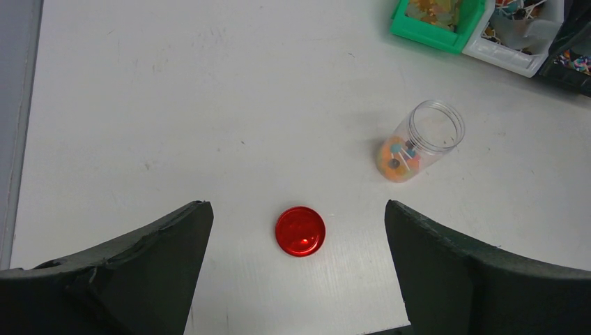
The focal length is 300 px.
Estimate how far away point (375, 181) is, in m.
0.436
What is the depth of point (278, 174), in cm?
42.7
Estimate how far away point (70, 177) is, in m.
0.402
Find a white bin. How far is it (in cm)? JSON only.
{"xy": [522, 63], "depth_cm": 47.9}
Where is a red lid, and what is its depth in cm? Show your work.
Pixel: (300, 229)
Edges: (275, 231), (325, 231)
Size in the image = 325 − 275 = 50 px
Physical size ≈ 6.5 cm
Depth = focal length × physical size ÷ size in the image = 300 × 6.5 ÷ 50 = 39.0 cm
